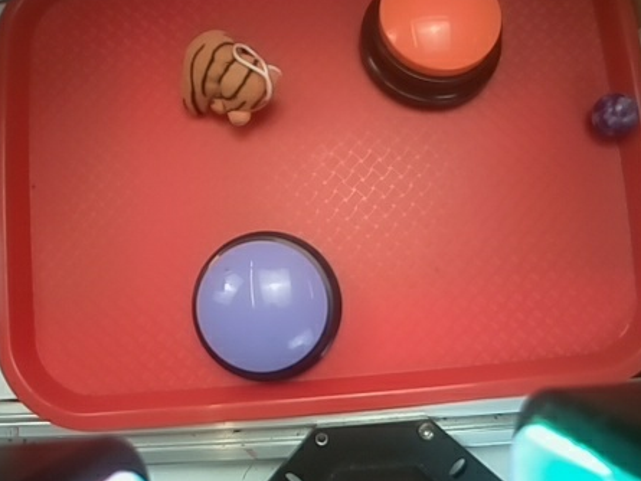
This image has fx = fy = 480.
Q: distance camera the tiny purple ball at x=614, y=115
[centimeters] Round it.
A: 28 cm
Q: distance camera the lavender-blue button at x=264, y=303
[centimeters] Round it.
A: 25 cm
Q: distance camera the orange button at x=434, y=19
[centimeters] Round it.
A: 26 cm
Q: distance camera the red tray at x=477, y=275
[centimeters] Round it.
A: 29 cm
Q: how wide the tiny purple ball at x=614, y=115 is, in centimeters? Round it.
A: 3 cm
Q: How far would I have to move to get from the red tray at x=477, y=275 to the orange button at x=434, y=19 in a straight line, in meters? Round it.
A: 0.15 m
